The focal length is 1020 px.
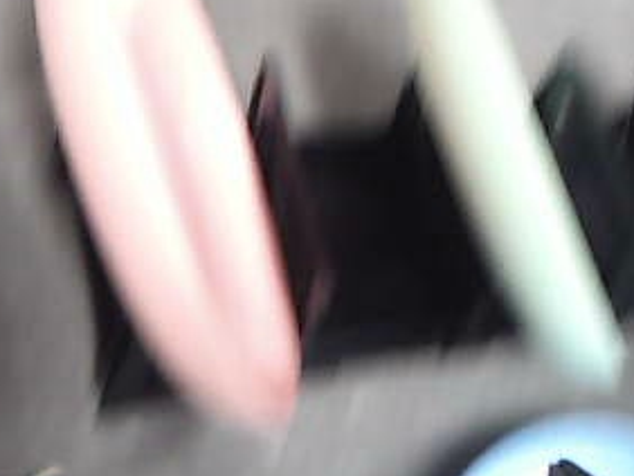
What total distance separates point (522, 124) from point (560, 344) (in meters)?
0.084

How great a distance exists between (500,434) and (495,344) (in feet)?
0.135

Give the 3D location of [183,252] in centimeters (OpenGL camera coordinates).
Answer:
(-3.7, -0.4, -27.9)

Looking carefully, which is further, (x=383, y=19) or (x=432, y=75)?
(x=383, y=19)

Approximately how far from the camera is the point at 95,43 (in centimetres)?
27.1

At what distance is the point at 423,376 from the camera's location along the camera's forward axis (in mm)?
461

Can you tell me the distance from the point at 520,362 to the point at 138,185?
0.264m

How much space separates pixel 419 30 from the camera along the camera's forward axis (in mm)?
365

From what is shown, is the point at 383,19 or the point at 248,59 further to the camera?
the point at 383,19

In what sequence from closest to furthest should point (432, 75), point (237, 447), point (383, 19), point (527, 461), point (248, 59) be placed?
1. point (432, 75)
2. point (237, 447)
3. point (527, 461)
4. point (248, 59)
5. point (383, 19)

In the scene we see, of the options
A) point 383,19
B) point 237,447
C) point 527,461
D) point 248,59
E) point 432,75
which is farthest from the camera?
point 383,19

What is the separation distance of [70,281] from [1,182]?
5.4 cm

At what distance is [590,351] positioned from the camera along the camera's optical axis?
36.3cm

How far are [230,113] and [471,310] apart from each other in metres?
0.138

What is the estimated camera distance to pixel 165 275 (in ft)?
0.912

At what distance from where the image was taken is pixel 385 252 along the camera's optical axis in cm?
47.3

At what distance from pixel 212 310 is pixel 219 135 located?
113mm

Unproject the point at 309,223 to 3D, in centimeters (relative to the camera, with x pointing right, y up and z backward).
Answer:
(-0.3, 0.5, -38.2)

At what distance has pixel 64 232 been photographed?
0.435 meters

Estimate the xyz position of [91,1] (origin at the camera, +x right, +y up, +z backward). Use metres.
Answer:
(-0.060, 0.063, -0.273)

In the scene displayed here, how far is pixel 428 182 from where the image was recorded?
474mm

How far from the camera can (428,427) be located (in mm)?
450

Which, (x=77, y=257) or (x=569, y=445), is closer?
(x=77, y=257)
